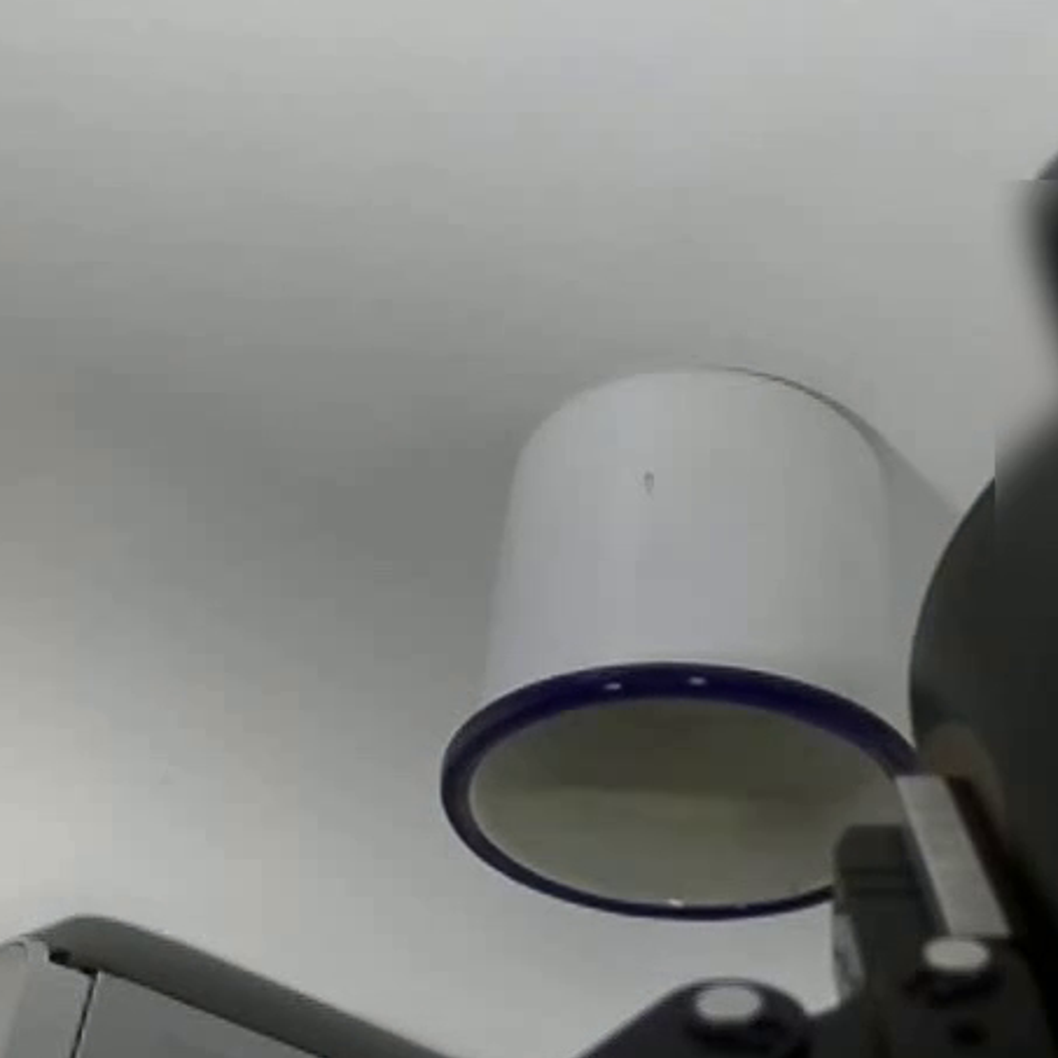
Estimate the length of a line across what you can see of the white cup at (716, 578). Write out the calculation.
True size ≈ 10.7 cm
Edges: (632, 916), (767, 377)
Size in the image = √((767 − 632)² + (916 − 377)²) = 556 px
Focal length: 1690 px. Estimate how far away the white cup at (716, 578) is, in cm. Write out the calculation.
Depth = focal length × true size ÷ size in the image = 1690 × 10.7 ÷ 556 = 32.5 cm
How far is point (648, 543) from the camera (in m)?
0.30
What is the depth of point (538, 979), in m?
0.53
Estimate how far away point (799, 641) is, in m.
0.28
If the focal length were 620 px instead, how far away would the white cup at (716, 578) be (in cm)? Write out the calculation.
Depth = focal length × true size ÷ size in the image = 620 × 10.7 ÷ 556 = 11.9 cm
